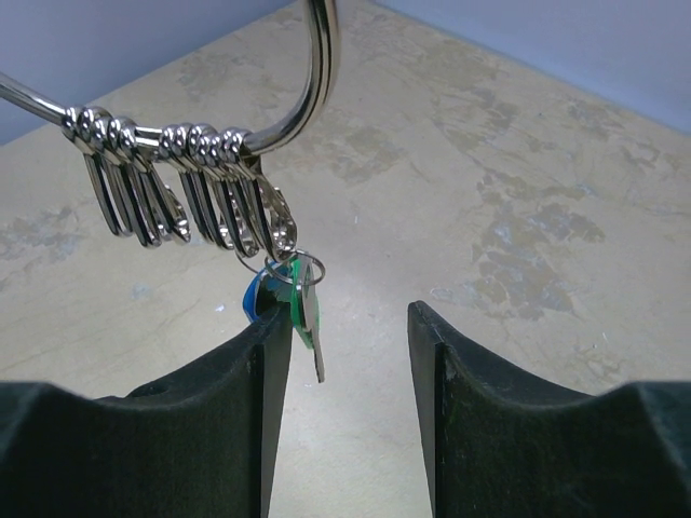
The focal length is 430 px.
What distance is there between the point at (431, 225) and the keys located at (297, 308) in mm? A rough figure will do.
~287 mm
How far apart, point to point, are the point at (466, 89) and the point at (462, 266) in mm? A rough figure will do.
~267 mm
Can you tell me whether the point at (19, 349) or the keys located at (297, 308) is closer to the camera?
the keys located at (297, 308)
